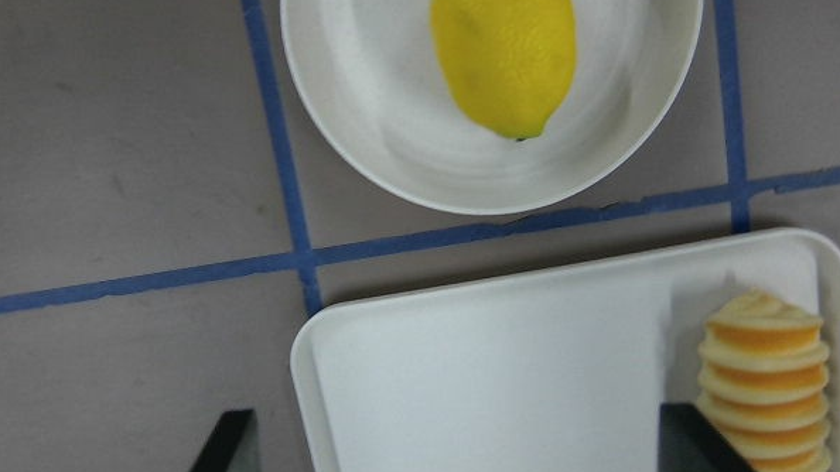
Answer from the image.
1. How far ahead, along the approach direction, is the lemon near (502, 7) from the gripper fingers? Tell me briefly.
The along-axis distance from the fingertips to the lemon near (502, 7) works out to 12.9 cm.
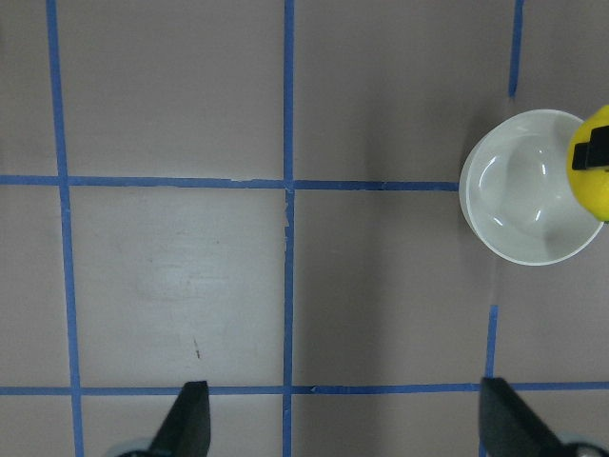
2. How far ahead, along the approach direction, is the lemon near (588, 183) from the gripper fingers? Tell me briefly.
The along-axis distance from the fingertips to the lemon near (588, 183) works out to 19.1 cm.
